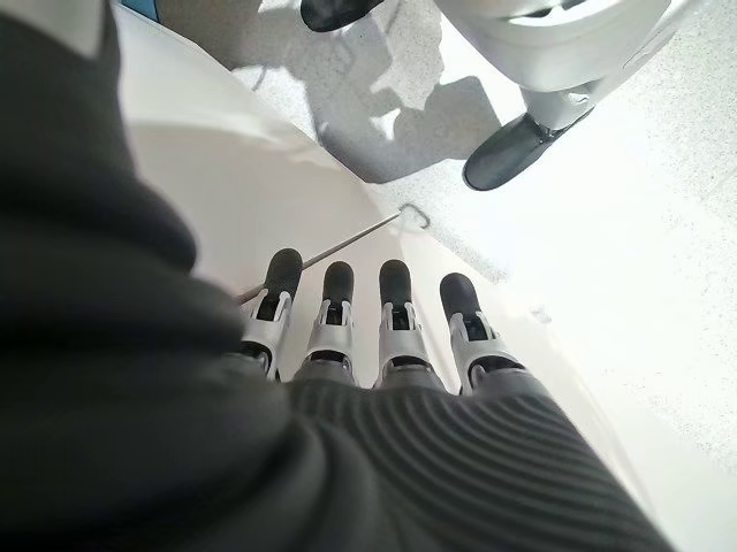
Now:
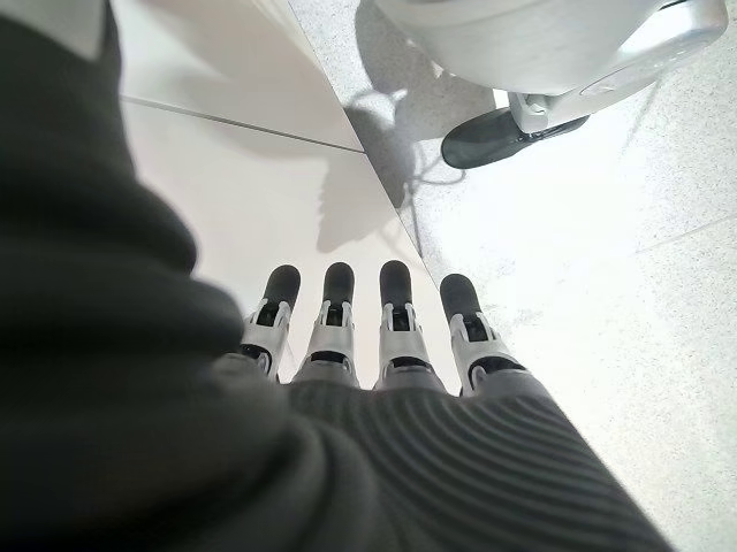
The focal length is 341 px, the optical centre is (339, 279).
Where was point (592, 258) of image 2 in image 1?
[662, 220]
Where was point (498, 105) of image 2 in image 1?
[504, 121]
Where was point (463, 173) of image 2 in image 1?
[496, 191]
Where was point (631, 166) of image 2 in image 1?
[657, 123]
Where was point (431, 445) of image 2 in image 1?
on the gripper
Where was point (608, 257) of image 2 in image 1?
[677, 213]
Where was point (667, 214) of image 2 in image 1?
[713, 153]
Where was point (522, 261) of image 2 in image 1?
[594, 250]
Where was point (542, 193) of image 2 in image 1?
[583, 180]
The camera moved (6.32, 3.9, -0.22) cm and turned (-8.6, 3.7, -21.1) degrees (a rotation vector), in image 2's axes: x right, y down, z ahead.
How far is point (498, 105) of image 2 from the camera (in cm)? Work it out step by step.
Match in image 1: (504, 121)
Lens distortion: small
Without the rotation = (504, 121) rotated by (8.6, -3.7, 21.1) degrees = (544, 133)
Disparity in x = 544 - 498 = 46 px
Pixels from centre = 544 - 339 = 205 px
Depth = (focal length * move right - pixels from centre * move ahead) / disparity = (341 * 6.32 - 205 * (-0.22)) / 46 = (2155.12 - (-45.1)) / 46 = 2200.22 / 46 = 47.8 cm
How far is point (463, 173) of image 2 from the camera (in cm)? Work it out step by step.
Match in image 1: (496, 191)
Lens distortion: small
Without the rotation = (496, 191) rotated by (8.6, -3.7, 21.1) degrees = (506, 199)
Disparity in x = 506 - 463 = 43 px
Pixels from centre = 506 - 339 = 167 px
Depth = (focal length * move right - pixels from centre * move ahead) / disparity = (341 * 6.32 - 167 * (-0.22)) / 43 = (2155.12 - (-36.74)) / 43 = 2191.86 / 43 = 51.0 cm
